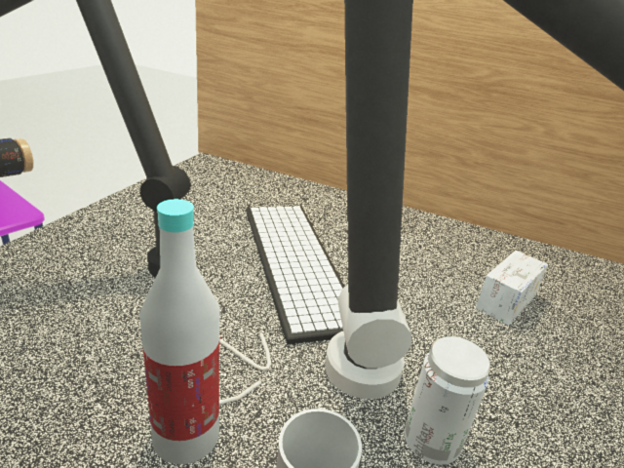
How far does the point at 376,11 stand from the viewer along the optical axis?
1.364 feet

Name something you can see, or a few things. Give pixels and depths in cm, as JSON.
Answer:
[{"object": "box", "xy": [511, 287], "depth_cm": 77.7}, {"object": "keyboard", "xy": [297, 273], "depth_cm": 85.0}]

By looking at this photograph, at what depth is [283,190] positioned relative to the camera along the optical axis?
119.3 centimetres

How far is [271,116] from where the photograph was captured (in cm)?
122.9

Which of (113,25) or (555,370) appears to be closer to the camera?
(113,25)

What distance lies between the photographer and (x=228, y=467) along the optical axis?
1.746 ft

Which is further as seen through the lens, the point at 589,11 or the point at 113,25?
the point at 113,25

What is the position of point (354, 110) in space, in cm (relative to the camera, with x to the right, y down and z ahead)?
(4.2, -12.3, 47.2)

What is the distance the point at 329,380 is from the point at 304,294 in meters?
0.175

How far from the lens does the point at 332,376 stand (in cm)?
64.4

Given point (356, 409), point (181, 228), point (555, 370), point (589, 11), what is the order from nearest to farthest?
1. point (181, 228)
2. point (589, 11)
3. point (356, 409)
4. point (555, 370)

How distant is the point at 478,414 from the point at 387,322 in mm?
194

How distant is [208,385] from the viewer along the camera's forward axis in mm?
492

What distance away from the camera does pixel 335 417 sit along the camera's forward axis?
48.3 centimetres

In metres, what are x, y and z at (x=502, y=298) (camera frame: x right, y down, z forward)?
(0.323, 0.110, 0.794)

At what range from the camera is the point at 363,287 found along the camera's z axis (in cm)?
57.2

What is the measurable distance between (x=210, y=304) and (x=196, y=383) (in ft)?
0.280

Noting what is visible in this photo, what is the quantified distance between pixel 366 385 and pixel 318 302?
0.634 feet
